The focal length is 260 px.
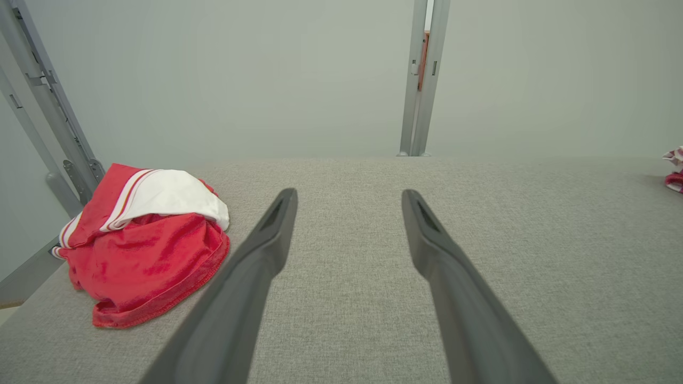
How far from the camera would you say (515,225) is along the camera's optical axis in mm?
305

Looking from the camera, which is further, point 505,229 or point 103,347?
point 505,229

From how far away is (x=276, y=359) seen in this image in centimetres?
19.4

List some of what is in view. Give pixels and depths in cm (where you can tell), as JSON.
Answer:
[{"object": "crumpled garment", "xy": [144, 255], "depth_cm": 24.5}, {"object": "folded garment", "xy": [674, 170]}, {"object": "post", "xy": [424, 79], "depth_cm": 69.4}]

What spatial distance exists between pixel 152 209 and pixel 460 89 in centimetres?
73.5

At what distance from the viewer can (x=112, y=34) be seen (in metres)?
0.640

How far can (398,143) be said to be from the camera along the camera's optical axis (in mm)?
796

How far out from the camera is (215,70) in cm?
69.0

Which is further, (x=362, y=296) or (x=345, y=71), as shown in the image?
(x=345, y=71)

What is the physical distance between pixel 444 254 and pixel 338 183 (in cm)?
32.4

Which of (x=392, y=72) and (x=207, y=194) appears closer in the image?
(x=207, y=194)

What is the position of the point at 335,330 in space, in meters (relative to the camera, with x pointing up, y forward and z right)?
(-0.122, 0.210, -0.005)

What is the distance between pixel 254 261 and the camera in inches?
2.83

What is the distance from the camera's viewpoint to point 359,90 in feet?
2.349

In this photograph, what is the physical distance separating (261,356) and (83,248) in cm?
23.4

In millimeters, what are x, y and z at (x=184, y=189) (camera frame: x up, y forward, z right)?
(-8, 297, -181)

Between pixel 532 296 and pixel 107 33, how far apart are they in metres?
1.005

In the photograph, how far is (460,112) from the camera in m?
0.735
